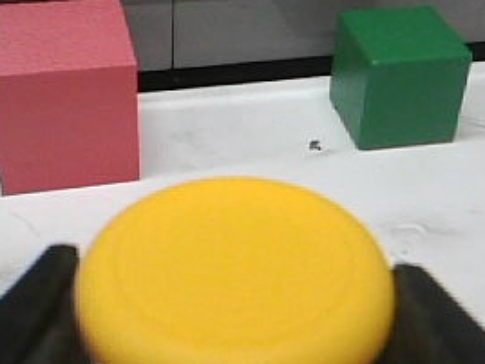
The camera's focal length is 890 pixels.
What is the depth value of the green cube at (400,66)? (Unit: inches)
Approximately 15.4in.
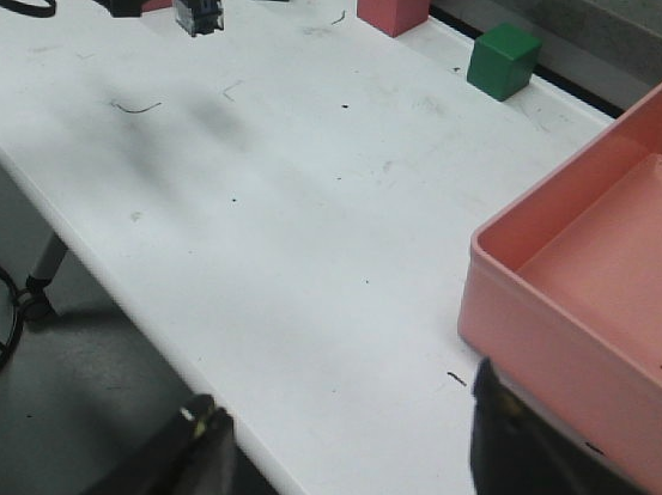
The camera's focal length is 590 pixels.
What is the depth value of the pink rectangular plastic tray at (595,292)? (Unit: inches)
Approximately 18.1in.
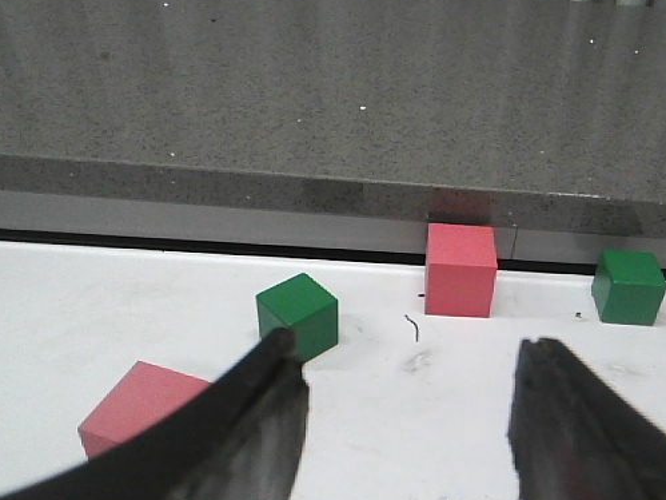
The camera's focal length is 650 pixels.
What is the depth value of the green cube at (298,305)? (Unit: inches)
Approximately 20.5in.
